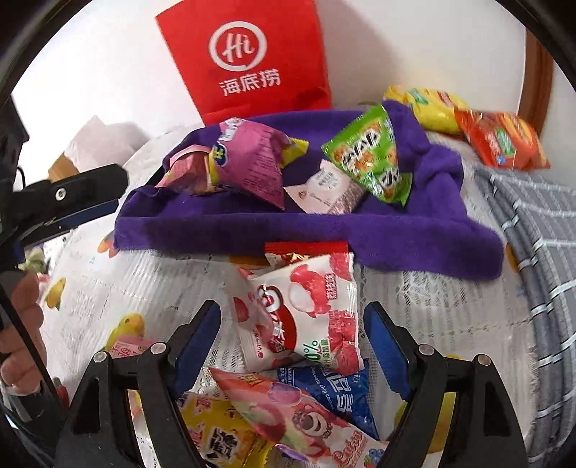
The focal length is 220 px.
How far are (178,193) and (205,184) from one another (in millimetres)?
57

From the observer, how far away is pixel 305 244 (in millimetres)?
145

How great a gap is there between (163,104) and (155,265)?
1.505ft

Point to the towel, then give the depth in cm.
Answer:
[252, 227], 15.1 cm

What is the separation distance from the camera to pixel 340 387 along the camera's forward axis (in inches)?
3.79

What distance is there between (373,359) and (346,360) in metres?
0.02

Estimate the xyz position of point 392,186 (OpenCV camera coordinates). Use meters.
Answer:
(0.081, -0.047, 0.162)

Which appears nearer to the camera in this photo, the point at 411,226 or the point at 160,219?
the point at 411,226

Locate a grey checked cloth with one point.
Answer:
(533, 230)

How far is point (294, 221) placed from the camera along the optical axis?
14.3 centimetres

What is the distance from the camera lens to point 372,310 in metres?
0.10

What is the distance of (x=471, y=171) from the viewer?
0.20 m

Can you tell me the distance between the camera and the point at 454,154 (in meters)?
0.15

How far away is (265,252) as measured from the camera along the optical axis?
0.15m

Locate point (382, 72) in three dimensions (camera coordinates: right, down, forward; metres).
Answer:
(0.169, -0.326, 0.297)

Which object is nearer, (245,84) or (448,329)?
(448,329)

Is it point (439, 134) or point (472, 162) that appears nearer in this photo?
point (472, 162)

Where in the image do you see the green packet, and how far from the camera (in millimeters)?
(371, 158), 158 millimeters

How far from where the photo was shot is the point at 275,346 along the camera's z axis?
0.375 ft

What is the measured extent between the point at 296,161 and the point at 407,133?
0.14 metres
